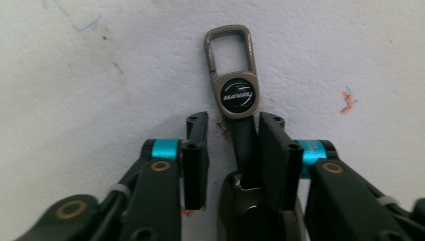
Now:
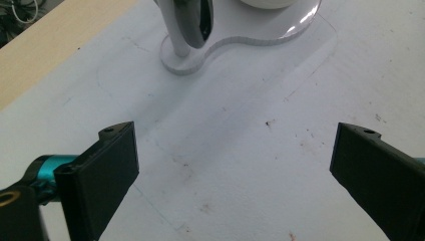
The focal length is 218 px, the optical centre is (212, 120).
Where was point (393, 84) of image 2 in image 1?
out of view
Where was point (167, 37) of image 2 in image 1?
out of view
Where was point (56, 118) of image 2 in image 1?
out of view
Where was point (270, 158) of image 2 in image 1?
out of view
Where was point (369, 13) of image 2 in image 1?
out of view
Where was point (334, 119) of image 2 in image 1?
out of view
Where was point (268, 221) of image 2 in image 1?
[303, 47]
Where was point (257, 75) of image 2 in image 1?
out of view
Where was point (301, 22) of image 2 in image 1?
out of view
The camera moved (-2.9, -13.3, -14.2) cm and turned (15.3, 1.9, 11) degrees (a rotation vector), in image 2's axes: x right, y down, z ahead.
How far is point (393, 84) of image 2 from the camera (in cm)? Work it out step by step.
In image 1: out of view, so can't triangulate
Estimated depth: about 29.0 cm
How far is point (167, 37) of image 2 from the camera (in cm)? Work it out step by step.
In image 1: out of view, so can't triangulate
Estimated depth: about 27.6 cm
